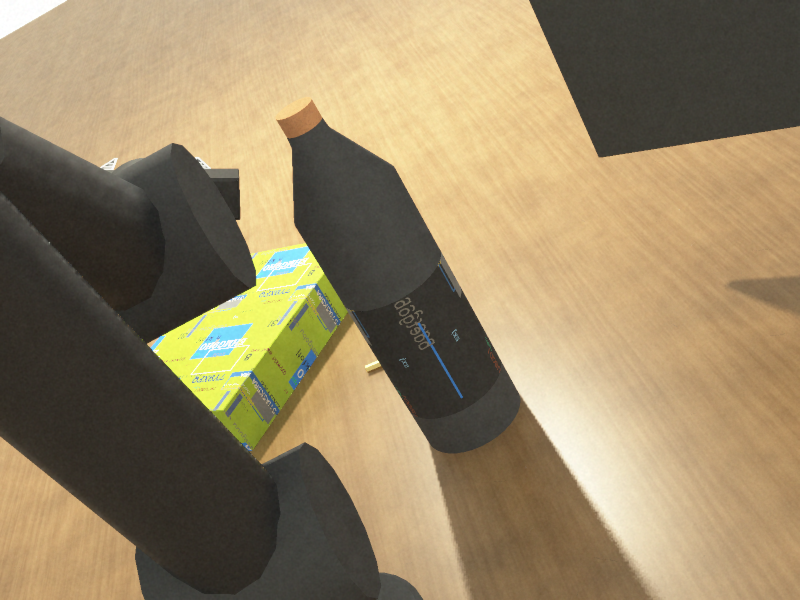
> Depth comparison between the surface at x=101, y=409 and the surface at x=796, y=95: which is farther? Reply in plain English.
Between the surface at x=796, y=95 and the surface at x=101, y=409, the one that lies farther from the camera is the surface at x=796, y=95.
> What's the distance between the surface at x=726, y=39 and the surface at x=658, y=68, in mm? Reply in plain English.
Straight-line distance, the surface at x=726, y=39 to the surface at x=658, y=68: 63 mm.
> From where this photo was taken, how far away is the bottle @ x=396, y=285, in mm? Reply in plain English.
Seen from the camera, the bottle @ x=396, y=285 lies at a depth of 819 mm.
